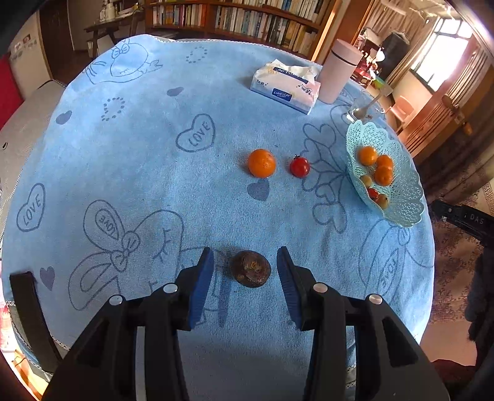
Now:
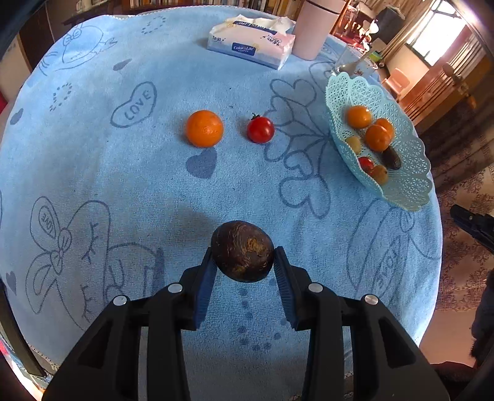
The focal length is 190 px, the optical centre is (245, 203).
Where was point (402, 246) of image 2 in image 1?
[400, 256]
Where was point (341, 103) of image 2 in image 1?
[355, 144]
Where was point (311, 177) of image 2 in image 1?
[333, 203]
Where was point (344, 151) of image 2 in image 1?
[358, 185]
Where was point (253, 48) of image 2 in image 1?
[290, 95]
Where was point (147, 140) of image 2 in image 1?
[213, 166]
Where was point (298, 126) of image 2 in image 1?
[324, 164]
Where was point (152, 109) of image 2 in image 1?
[213, 140]
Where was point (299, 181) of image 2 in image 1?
[326, 206]
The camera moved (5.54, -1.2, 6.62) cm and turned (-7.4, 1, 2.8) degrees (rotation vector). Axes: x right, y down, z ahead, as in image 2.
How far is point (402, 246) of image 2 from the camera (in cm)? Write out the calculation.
In image 1: (400, 256)
Lens distortion: too large to triangulate
Depth ≈ 19.5 cm
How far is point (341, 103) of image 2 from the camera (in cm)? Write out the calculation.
In image 1: (355, 144)
Lens distortion: too large to triangulate
Depth ≈ 22.8 cm
